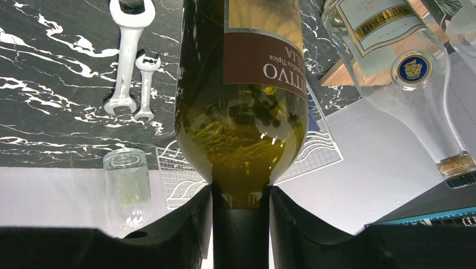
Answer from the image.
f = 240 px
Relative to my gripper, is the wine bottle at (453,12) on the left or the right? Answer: right
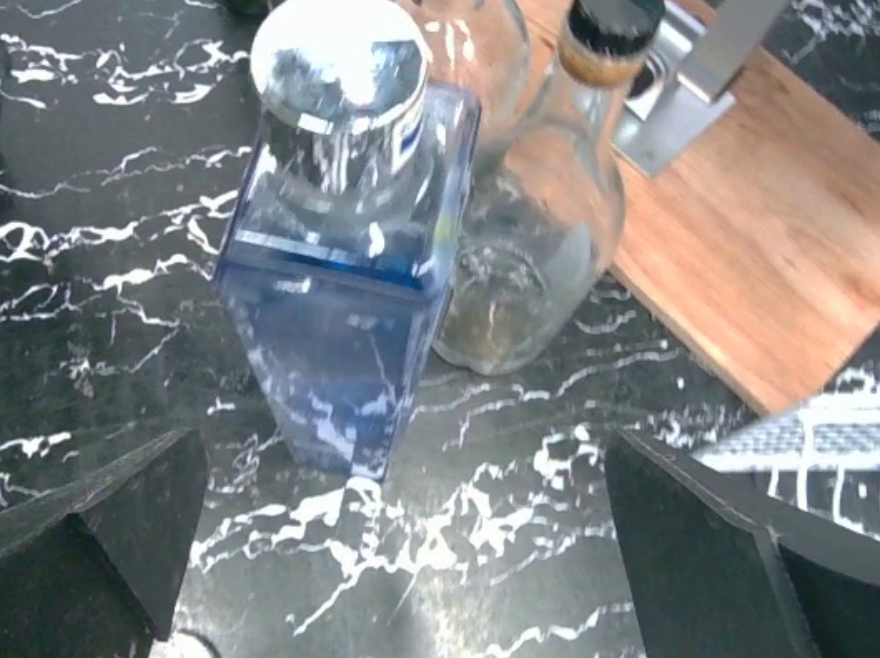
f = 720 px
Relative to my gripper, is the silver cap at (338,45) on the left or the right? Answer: left
